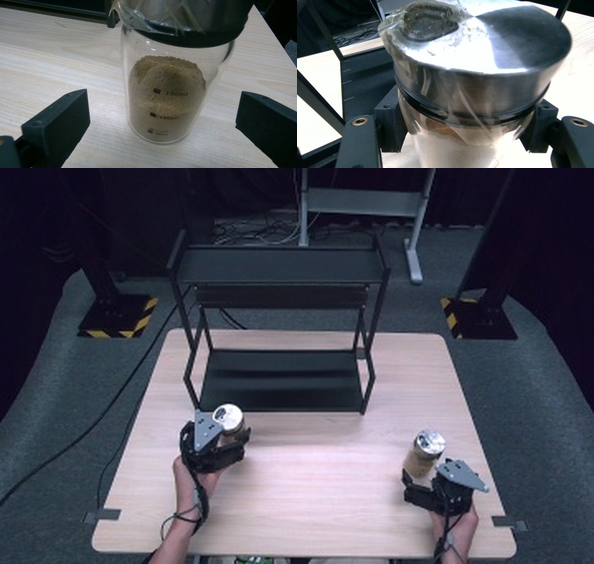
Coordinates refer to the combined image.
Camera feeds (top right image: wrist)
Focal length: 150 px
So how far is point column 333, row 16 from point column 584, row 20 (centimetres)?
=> My estimate is 264.1 cm.
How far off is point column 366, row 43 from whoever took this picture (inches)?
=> About 16.7 in from the camera.
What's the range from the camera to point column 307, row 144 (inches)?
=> Approximately 8.0 in.
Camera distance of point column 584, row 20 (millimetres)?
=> Somewhere near 431 mm.
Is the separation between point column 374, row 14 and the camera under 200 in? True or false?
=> True.
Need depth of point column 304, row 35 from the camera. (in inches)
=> About 54.1 in from the camera.
